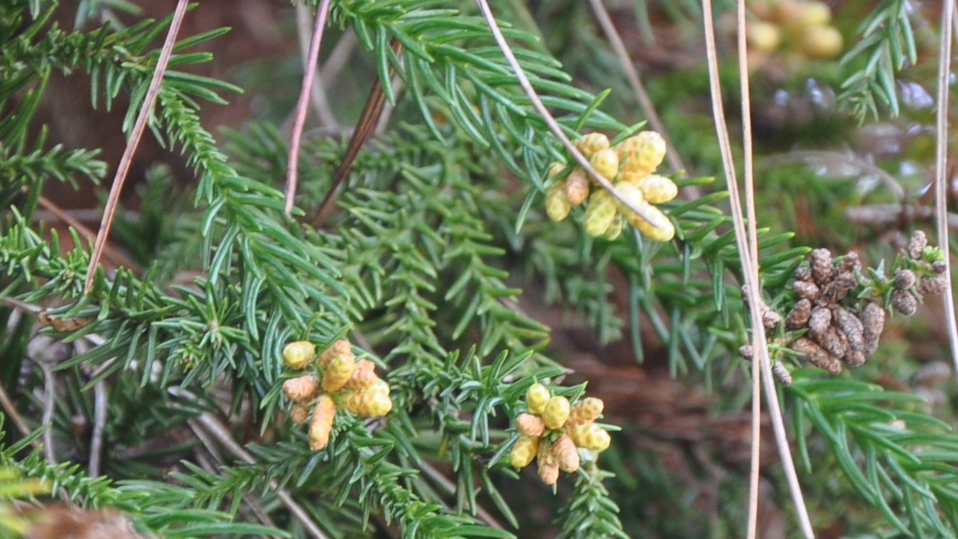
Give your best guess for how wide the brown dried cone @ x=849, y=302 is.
18 millimeters.
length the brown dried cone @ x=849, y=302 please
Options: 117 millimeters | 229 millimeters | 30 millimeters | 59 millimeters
30 millimeters
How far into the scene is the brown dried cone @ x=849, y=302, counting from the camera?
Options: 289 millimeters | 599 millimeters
289 millimeters
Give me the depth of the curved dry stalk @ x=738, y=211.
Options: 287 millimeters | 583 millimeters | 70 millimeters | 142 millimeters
287 millimeters
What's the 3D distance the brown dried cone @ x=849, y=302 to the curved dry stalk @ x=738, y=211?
22 millimeters.
